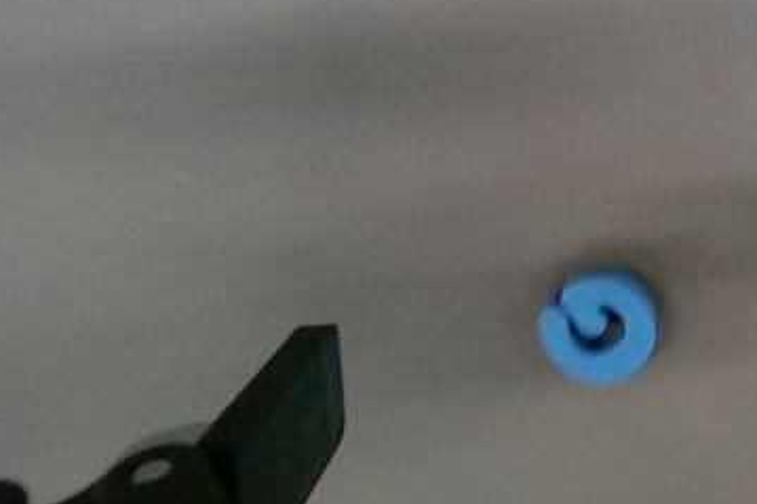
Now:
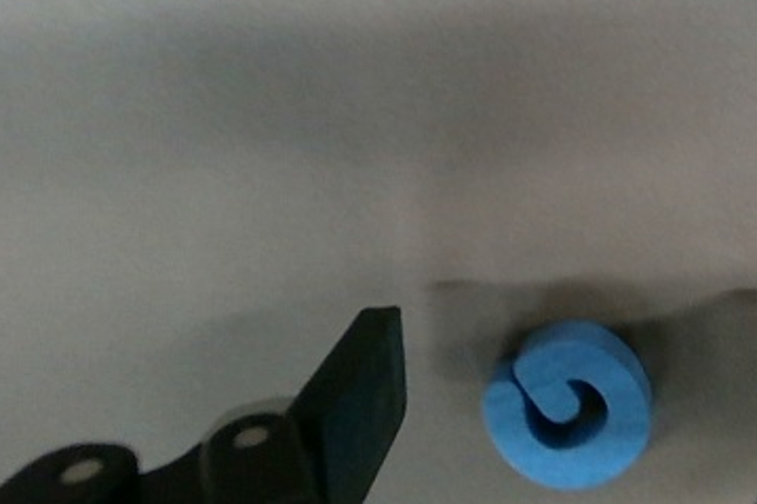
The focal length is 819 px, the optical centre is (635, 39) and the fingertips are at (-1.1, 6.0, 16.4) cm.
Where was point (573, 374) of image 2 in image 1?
[601, 303]
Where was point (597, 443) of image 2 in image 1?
[619, 351]
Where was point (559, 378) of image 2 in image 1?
[590, 305]
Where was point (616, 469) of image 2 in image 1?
[632, 368]
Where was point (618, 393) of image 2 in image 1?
[634, 318]
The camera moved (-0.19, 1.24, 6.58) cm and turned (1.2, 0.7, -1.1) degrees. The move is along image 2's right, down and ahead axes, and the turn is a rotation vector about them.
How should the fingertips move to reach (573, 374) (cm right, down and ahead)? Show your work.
Match in image 1: (601, 303)
Lens distortion: small
Without the rotation = (601, 303) rotated by (-1.2, -0.7, 1.1) degrees = (585, 321)
Disparity in y = 321 - 374 = -53 px
Pixels from centre = 321 - 39 = 282 px
Depth = (focal length * move down - pixels from centre * move ahead) / disparity = (819 * 1.24 - 282 * 6.58) / (-53) = (1015.56 - 1855.56) / (-53) = -840 / (-53) = 15.8 cm
Right of the camera = (x - centre x) * depth / focal length = (573 - 635) * 15.8 / 819 = -1.2 cm
Down from the camera = (y - centre y) * depth / focal length = (374 - 39) * 15.8 / 819 = 6.5 cm
Offset = (right, down, depth) - fingertips = (-1.2, 6.5, 15.8) - (-1.1, 6.0, 16.4) = (-0.1, 0.5, -0.6) cm
Between the fingers? yes
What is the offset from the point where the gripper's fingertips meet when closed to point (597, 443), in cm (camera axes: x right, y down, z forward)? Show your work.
Match in image 1: (619, 351)
Lens distortion: small
Without the rotation = (619, 351) rotated by (-1.2, -0.7, 1.1) degrees = (603, 370)
Disparity in y = 370 - 443 = -73 px
Pixels from centre = 370 - 39 = 331 px
Depth = (focal length * move down - pixels from centre * move ahead) / disparity = (819 * 1.24 - 331 * 6.58) / (-73) = (1015.56 - 2177.98) / (-73) = -1162.42 / (-73) = 15.9 cm
Right of the camera = (x - centre x) * depth / focal length = (597 - 635) * 15.9 / 819 = -0.7 cm
Down from the camera = (y - centre y) * depth / focal length = (443 - 39) * 15.9 / 819 = 7.8 cm
Offset = (right, down, depth) - fingertips = (-0.7, 7.8, 15.9) - (-1.1, 6.0, 16.4) = (0.4, 1.8, -0.5) cm
Between the fingers? no
